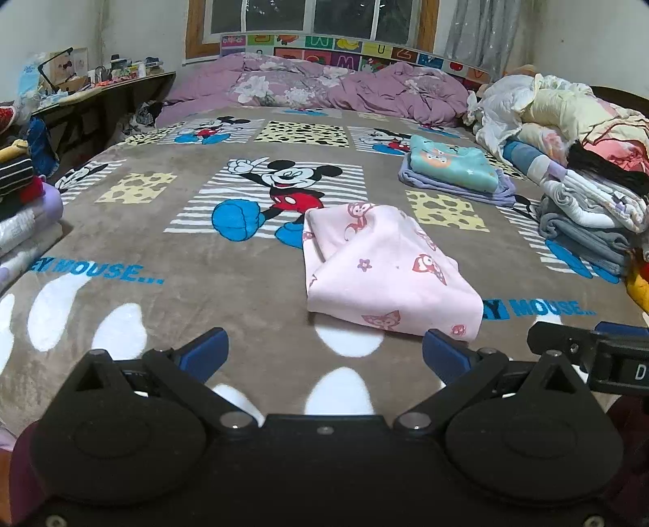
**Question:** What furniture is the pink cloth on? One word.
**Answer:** Bed

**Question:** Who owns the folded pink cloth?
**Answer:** I can't tell from the photo who owns it.

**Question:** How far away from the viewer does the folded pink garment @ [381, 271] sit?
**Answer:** 25.6 centimetres.

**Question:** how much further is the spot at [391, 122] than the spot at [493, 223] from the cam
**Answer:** 70.6 centimetres.

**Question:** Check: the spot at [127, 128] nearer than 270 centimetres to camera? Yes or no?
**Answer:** Yes.

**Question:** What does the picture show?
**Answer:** A black gripper faces a bed with a Mickey Mouse blanket, a folded pink cloth in the middle, and piles of clothes on both sides.

